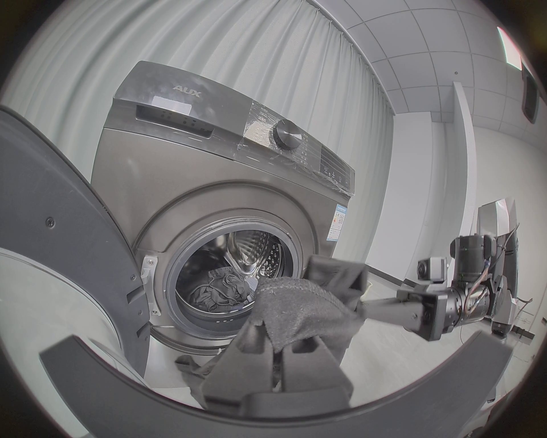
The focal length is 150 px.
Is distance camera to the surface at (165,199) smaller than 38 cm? Yes
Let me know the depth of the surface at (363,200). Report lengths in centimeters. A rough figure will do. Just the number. 165
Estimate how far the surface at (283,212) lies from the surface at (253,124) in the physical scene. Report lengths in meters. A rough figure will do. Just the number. 0.19
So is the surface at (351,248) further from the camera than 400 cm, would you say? No
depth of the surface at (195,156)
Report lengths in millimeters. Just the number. 197
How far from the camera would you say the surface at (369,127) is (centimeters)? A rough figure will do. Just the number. 145
